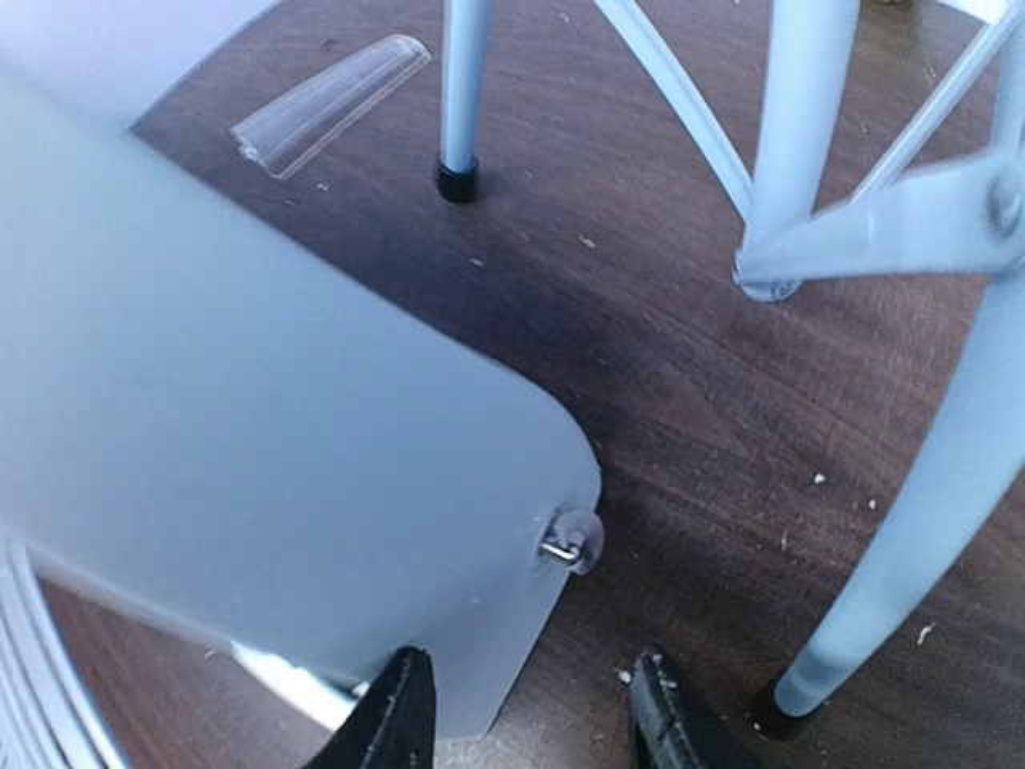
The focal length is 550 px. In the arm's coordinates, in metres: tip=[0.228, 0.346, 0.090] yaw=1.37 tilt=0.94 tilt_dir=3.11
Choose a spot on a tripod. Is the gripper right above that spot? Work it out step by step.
Tripod: pixel (801, 128)
Spot straight below the gripper: (582, 664)
Gap right in the image ≈ 0.075 m
Gap up in the image ≈ 0.108 m
Image right, in the arm's axes = (cos(yaw), sin(yaw)) = (cos(1.37), sin(1.37)) = (0.199, 0.980)
Image up, in the arm's axes = (-sin(yaw), cos(yaw)) = (-0.980, 0.199)
Move = gap right · image right + gap up · image up = 0.075 · (0.199, 0.980) + 0.108 · (-0.980, 0.199) = (-0.091, 0.095) m
Goal = tip + move = (0.228, 0.346) + (-0.091, 0.095) = (0.137, 0.441) m
Distance to move = √((-0.091)² + 0.095²) = 0.132 m
Lined up (within 0.02 m)? 0.132 ≥ 0.02, so no
